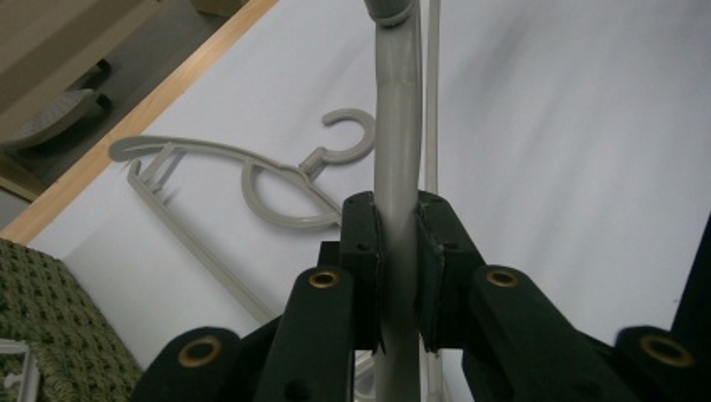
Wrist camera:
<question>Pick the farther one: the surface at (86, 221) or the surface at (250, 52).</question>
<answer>The surface at (250, 52).</answer>
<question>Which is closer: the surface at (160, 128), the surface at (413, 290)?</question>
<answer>The surface at (413, 290).</answer>
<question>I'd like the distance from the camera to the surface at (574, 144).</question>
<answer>26.4 centimetres.</answer>
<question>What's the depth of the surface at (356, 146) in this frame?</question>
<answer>31.4 centimetres.</answer>
